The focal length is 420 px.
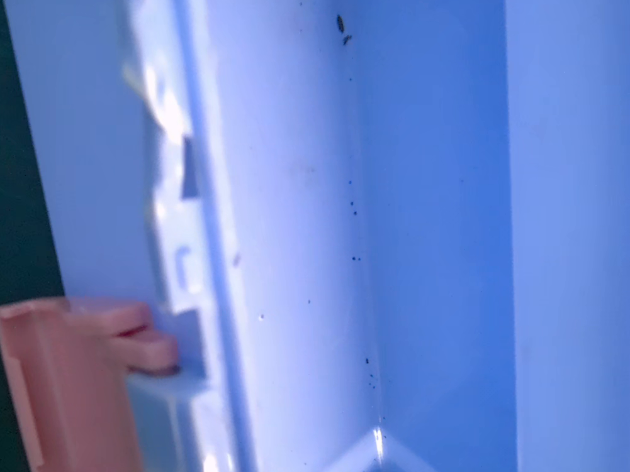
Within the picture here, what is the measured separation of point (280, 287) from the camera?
0.151 meters

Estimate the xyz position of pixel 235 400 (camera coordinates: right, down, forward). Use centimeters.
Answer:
(-1.4, 2.6, 6.8)

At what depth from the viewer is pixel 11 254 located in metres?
0.085

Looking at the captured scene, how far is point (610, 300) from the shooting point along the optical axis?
3.94 inches

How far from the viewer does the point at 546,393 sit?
109 millimetres

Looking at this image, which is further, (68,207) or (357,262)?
(357,262)

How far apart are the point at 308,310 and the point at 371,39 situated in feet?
0.309

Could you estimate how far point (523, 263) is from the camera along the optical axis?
10.9cm

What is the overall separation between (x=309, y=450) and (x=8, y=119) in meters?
0.145

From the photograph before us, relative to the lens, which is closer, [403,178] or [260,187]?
[260,187]

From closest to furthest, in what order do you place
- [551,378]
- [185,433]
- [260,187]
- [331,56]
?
[185,433]
[551,378]
[260,187]
[331,56]

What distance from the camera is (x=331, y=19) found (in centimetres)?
16.7

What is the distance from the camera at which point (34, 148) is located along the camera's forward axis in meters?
0.091

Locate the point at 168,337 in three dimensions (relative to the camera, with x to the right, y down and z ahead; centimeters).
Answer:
(-2.5, 1.6, 6.8)

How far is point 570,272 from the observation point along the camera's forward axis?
0.340 feet

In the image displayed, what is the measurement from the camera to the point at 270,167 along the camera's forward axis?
0.147 m

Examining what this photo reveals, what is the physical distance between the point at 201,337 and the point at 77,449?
0.147 ft

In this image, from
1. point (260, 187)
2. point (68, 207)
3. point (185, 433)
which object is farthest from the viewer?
point (260, 187)

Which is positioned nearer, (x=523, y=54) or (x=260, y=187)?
(x=523, y=54)

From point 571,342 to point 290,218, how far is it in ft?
0.277

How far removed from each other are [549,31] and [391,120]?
0.073 m

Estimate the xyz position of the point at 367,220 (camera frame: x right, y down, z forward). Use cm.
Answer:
(1.9, -0.4, 18.3)

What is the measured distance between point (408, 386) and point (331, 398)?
0.112 ft
